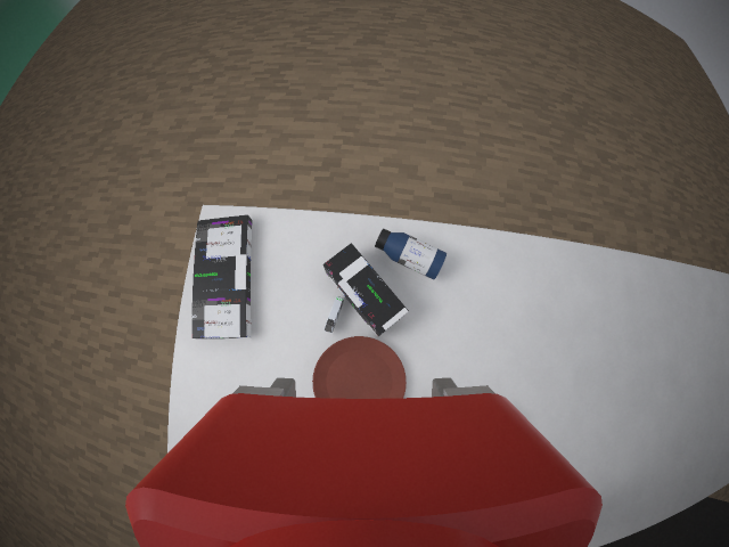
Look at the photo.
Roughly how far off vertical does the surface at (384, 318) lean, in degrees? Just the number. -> 90
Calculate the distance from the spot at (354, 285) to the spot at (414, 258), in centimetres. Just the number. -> 9.2
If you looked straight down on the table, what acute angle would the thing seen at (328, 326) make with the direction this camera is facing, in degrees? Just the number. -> 15
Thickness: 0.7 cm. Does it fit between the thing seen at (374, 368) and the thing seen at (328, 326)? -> Yes
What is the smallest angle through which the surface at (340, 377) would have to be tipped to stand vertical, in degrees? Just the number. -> 90
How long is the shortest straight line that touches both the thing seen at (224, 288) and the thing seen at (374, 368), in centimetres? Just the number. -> 10.4
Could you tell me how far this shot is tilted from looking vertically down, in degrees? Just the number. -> 14
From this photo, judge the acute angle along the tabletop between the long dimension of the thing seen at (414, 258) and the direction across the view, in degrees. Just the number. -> 26
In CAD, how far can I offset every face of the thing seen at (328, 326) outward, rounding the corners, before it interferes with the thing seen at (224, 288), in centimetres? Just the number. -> 11.0
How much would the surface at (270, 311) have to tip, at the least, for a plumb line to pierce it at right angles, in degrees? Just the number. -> 0
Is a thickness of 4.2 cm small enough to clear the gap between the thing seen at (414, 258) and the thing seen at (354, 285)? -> No
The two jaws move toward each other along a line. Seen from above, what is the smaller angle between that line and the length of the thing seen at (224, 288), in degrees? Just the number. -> 86
